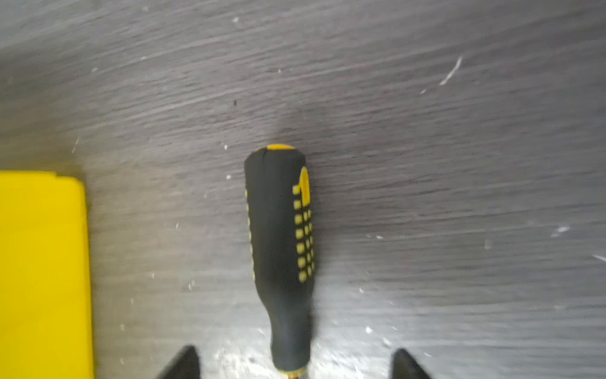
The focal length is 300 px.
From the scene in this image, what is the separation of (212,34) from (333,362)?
0.515 feet

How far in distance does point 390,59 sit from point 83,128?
167 millimetres

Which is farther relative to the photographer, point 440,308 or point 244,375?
point 244,375

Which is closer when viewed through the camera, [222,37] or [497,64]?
[497,64]

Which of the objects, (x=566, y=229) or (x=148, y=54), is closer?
(x=566, y=229)

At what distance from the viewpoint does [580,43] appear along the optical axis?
0.106 meters

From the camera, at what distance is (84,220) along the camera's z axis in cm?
16.9

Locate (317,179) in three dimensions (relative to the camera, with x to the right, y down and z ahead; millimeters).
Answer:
(7, -4, 134)

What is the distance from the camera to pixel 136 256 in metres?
0.164

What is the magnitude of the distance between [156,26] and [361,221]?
0.135 m

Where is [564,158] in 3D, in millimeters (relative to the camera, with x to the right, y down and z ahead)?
(97, -11, 110)

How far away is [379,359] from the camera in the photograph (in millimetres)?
133

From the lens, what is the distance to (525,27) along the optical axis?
11.0 cm

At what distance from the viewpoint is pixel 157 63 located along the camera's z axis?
0.151 meters

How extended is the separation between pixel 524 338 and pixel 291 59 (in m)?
0.145

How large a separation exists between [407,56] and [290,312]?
0.355 feet

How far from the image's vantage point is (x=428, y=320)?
0.126 m

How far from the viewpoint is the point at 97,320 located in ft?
0.578

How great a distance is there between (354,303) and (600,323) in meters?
0.091

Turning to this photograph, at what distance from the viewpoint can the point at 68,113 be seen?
0.554 feet

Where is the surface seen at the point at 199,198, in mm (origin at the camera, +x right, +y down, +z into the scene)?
(-53, 4, 151)
